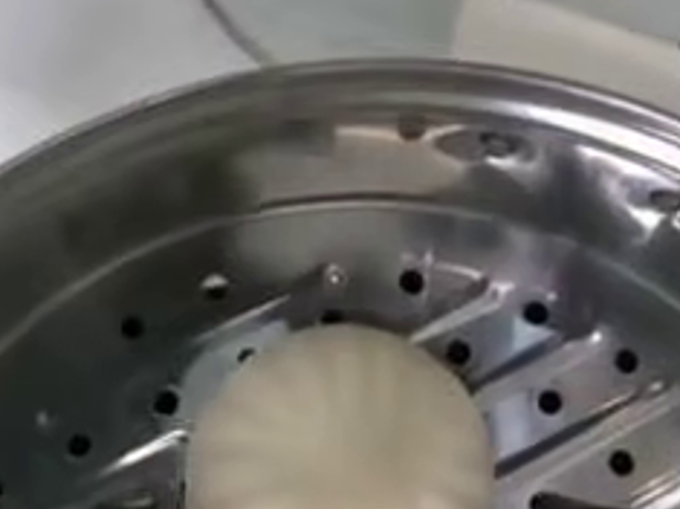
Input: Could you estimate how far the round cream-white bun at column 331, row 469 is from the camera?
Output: 20.4 cm from the camera.
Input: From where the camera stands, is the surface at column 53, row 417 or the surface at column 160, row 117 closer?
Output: That would be the surface at column 160, row 117.
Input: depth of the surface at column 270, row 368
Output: Approximately 22.1 cm.
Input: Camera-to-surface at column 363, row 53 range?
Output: Around 44.0 cm.
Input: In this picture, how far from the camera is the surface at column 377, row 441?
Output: Approximately 20.8 cm.
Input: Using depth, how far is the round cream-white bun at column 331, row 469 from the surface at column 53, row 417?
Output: Straight line: 8.7 cm.
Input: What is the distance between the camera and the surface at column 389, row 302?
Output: Its depth is about 26.2 cm.
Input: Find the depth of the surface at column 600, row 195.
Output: About 23.1 cm from the camera.
